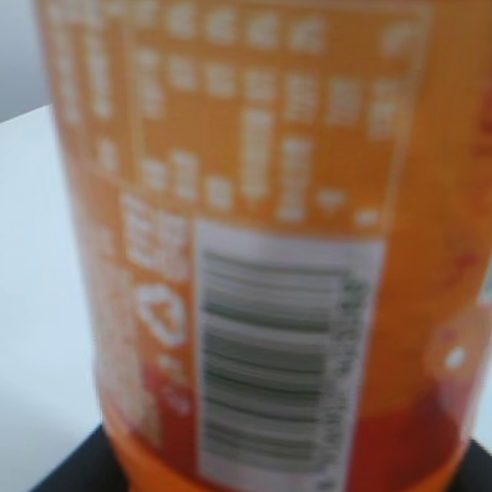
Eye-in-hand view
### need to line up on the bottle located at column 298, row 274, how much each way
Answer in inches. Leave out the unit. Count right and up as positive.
+0.0, +2.1

